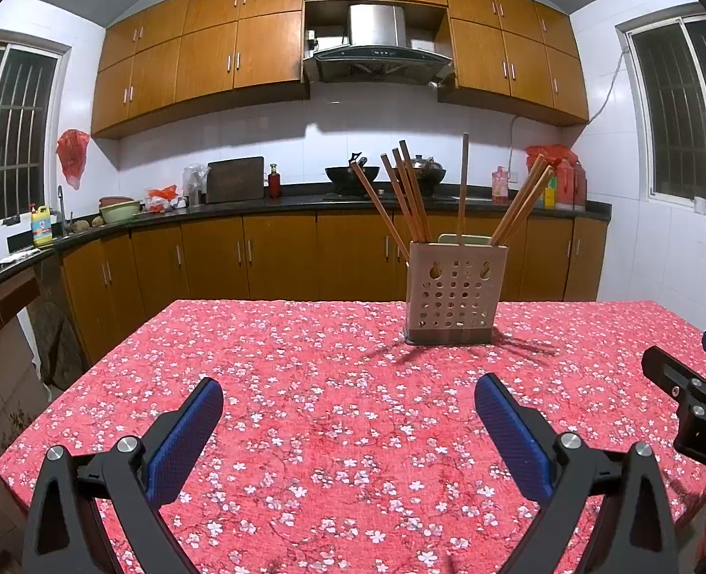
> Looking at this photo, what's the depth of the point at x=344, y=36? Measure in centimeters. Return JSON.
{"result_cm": 159.7}
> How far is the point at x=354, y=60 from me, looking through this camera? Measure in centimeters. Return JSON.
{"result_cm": 135.4}
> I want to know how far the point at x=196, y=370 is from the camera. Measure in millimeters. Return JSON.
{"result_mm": 338}
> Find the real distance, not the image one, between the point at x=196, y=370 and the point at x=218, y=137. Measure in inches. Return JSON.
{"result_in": 80.0}
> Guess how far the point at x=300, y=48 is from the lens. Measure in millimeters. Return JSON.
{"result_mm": 1337}
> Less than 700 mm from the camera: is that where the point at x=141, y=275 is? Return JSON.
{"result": false}
